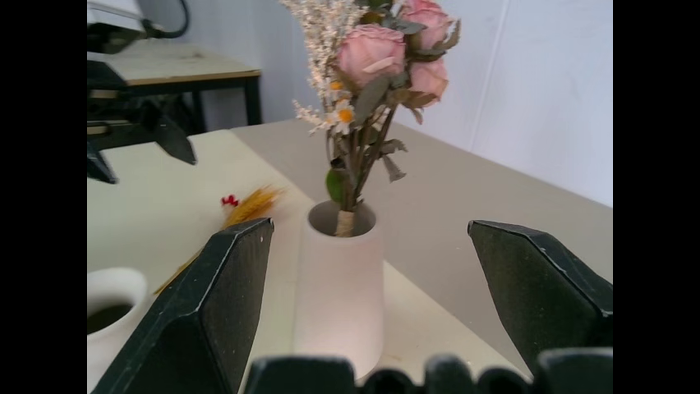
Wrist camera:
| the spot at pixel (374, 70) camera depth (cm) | 17.1 |
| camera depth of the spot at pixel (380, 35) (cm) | 16.7 |
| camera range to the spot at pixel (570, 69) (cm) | 52.7 |
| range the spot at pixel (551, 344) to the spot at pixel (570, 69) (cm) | 61.2 |
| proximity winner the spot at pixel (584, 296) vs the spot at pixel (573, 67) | spot at pixel (584, 296) |
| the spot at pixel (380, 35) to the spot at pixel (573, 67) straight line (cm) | 51.6 |
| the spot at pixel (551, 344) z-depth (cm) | 6.8 |
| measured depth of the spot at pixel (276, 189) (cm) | 53.5 |
